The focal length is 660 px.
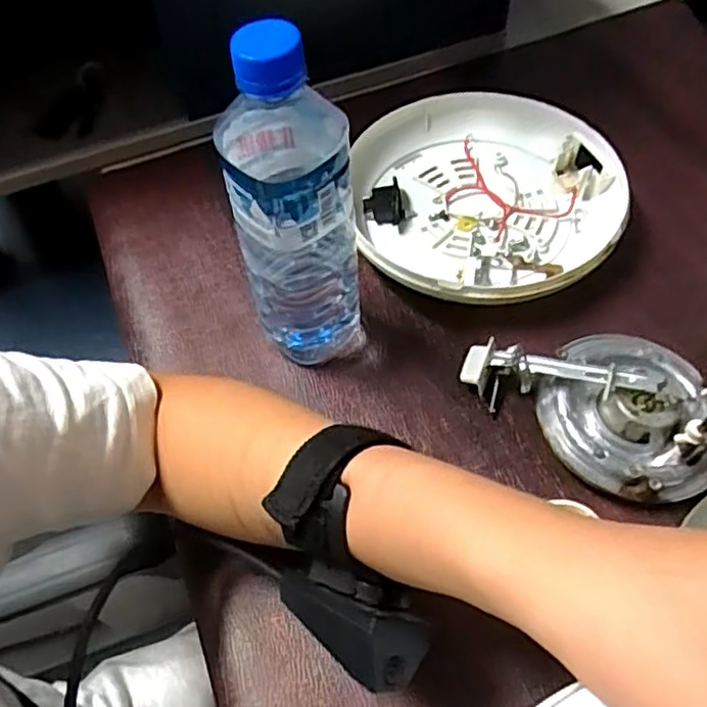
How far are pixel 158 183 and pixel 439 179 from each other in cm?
23.8

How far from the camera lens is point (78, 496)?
28.6 cm

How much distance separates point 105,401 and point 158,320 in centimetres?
18.3

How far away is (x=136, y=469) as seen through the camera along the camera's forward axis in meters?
0.304

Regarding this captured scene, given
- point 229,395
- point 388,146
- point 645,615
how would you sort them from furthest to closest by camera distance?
point 388,146 → point 229,395 → point 645,615

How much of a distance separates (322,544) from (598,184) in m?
0.382

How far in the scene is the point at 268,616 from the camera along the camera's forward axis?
1.176ft

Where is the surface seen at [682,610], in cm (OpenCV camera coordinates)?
(8.0, 6.3, 16.6)

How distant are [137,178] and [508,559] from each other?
487mm

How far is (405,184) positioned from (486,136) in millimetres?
83

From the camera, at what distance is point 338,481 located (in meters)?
0.253

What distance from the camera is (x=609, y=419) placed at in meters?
0.398

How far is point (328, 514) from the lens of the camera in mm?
252

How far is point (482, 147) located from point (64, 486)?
0.429 meters

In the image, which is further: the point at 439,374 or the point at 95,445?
the point at 439,374

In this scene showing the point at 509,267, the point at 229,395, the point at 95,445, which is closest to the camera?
the point at 95,445

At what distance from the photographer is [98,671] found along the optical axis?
1.794 feet

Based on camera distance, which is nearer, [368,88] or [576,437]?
[576,437]

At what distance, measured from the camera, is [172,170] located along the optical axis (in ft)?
1.878

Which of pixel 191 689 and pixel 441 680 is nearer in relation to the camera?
pixel 441 680

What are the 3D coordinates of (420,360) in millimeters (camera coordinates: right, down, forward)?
(44, 5, 452)

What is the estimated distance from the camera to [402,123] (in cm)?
55.4

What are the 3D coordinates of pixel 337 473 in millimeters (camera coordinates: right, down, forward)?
(-7, 47, 254)
